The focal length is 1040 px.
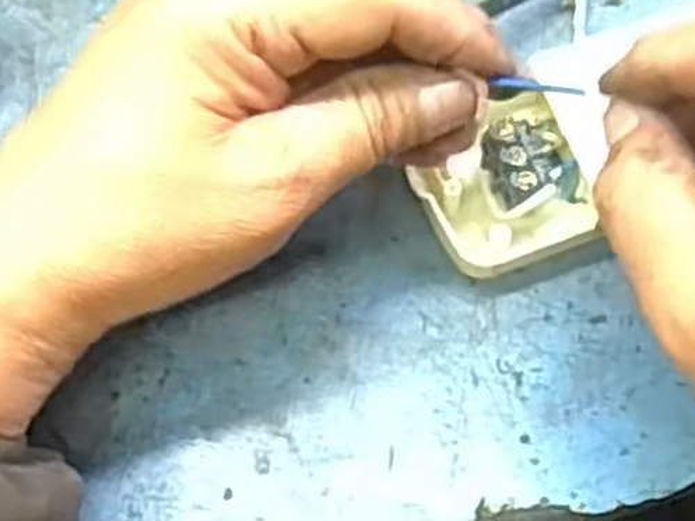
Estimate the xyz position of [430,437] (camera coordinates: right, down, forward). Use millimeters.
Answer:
(26, 55, 325)

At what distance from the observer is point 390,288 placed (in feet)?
1.12

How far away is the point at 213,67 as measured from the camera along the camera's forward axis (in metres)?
0.24

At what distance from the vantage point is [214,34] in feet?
0.78

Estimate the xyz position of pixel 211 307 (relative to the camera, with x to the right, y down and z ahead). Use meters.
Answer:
(-0.044, 0.015, 0.345)

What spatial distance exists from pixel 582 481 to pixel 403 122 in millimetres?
126

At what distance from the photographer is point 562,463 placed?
319 mm

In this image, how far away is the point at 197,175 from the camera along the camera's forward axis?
246 mm

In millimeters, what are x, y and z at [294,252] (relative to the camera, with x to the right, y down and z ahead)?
(-17, -3, 349)

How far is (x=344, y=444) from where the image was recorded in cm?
32.7

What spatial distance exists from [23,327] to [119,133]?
5.3 cm

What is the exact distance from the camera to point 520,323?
1.104 ft

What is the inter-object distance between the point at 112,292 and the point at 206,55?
6.2 cm

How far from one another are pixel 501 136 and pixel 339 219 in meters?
0.06

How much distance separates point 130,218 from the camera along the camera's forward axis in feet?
0.82

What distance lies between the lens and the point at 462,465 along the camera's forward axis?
321 mm

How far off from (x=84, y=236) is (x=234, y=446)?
0.10 m
